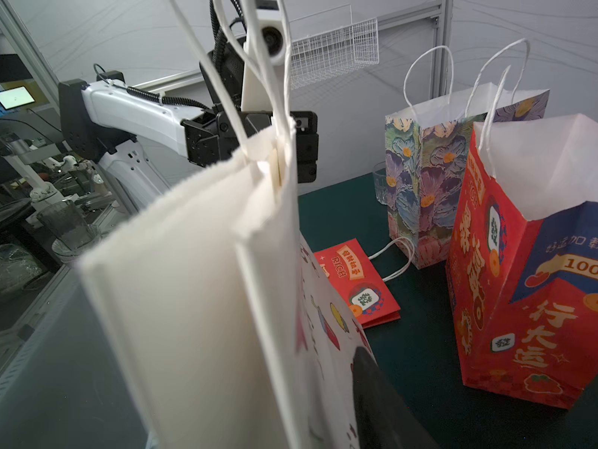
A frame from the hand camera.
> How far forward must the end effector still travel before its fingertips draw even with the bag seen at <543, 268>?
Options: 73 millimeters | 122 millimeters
122 millimeters
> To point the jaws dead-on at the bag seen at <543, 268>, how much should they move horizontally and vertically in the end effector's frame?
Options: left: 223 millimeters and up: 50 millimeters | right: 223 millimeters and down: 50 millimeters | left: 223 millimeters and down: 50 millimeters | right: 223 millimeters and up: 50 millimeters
right: 223 millimeters and down: 50 millimeters
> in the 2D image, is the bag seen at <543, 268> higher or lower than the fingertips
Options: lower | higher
higher
